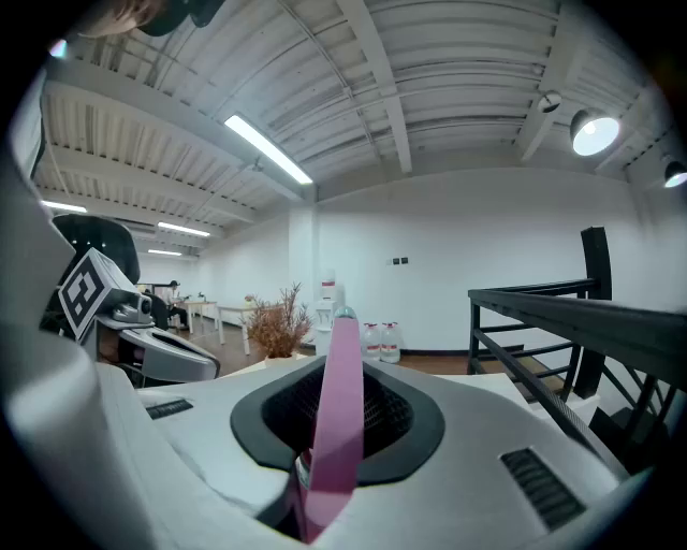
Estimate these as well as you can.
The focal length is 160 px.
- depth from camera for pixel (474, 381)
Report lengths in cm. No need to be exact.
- Roughly 33 centimeters.
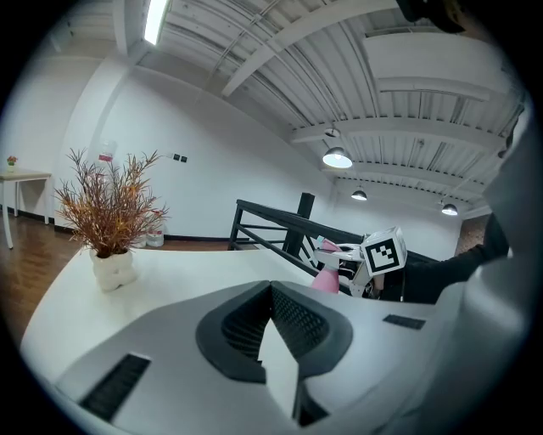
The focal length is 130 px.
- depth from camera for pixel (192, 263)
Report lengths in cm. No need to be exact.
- Roughly 38 centimeters.
